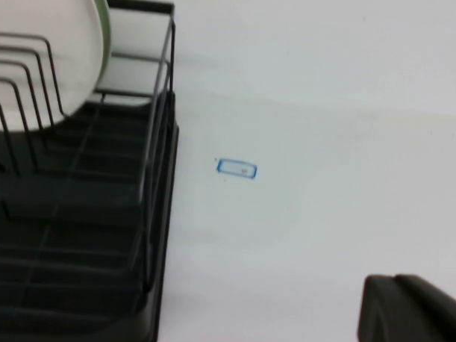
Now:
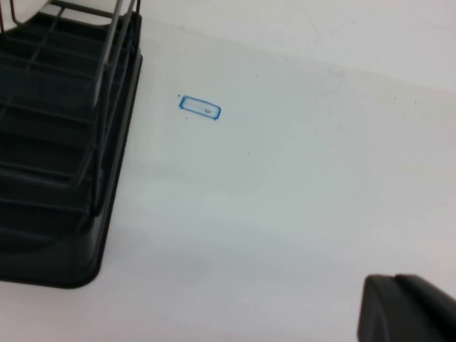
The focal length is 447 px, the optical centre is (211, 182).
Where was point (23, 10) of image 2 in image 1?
[69, 103]
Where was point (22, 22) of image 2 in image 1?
[69, 114]
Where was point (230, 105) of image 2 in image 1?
[264, 161]
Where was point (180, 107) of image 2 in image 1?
[218, 170]
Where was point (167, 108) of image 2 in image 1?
[206, 173]
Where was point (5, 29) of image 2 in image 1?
[54, 122]
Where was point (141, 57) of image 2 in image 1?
[177, 127]
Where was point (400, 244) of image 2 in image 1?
[453, 285]
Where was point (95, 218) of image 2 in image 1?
[148, 293]
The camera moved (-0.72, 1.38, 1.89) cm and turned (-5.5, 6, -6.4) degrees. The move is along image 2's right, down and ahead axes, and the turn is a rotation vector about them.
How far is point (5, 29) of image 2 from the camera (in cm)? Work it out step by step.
In image 1: (54, 122)
Lens distortion: small
Corrected for the turn = (54, 122) rotated by (5.5, -6, 6.4) degrees = (6, 53)
Parallax in y = 53 - 29 = 24 px
Pixels from centre = 53 - 182 = -129 px
Depth = (focal length * move down - pixels from centre * move ahead) / parallax = (447 * 1.38 - (-129) * 1.89) / 24 = (616.86 - (-243.81)) / 24 = 860.67 / 24 = 35.9 cm
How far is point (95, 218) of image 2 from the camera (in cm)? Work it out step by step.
In image 1: (148, 293)
Lens distortion: small
Corrected for the turn = (148, 293) rotated by (5.5, -6, 6.4) degrees = (91, 240)
Parallax in y = 240 - 218 = 22 px
Pixels from centre = 240 - 182 = 58 px
Depth = (focal length * move down - pixels from centre * move ahead) / parallax = (447 * 1.38 - 58 * 1.89) / 22 = (616.86 - 109.62) / 22 = 507.24 / 22 = 23.1 cm
